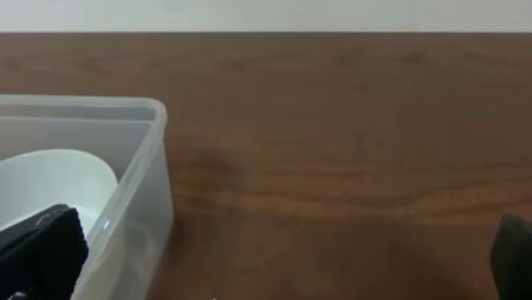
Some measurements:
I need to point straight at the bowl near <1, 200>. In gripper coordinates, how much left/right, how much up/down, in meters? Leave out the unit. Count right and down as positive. (-0.191, 0.117)
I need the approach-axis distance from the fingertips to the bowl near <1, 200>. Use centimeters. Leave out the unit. 15.8
